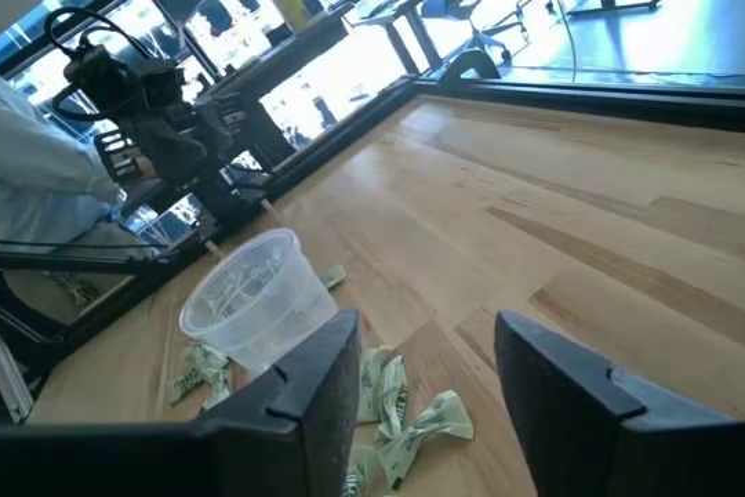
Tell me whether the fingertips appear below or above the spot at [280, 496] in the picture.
above
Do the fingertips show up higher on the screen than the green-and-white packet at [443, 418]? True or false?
true
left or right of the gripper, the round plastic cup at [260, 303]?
left
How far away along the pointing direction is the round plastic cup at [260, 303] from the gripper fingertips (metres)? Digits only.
0.156
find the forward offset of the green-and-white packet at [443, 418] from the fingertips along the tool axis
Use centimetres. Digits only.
9.8
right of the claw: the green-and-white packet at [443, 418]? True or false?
true
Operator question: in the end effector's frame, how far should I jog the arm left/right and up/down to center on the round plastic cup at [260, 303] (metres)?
0.091 left / 0.074 down
